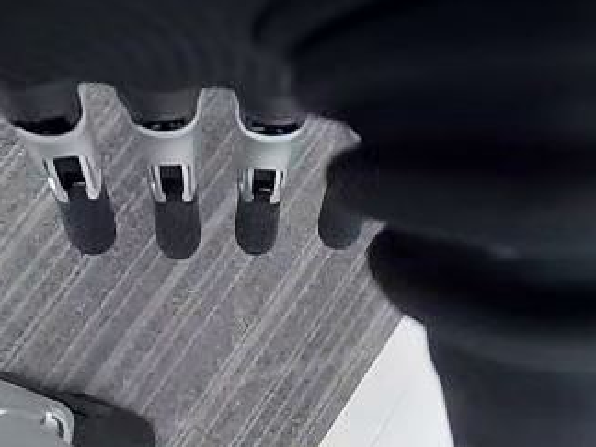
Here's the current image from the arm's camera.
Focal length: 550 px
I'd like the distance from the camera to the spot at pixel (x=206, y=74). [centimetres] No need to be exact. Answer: 9 centimetres.
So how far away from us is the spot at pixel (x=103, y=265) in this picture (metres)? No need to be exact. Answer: 0.54 metres.
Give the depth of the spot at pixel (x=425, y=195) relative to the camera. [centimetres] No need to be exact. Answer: 7 centimetres.
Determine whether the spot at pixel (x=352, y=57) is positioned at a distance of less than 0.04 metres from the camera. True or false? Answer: False.
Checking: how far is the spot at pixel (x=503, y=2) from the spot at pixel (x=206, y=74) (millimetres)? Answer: 49 millimetres.
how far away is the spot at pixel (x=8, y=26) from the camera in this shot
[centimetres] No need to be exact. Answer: 9 centimetres.
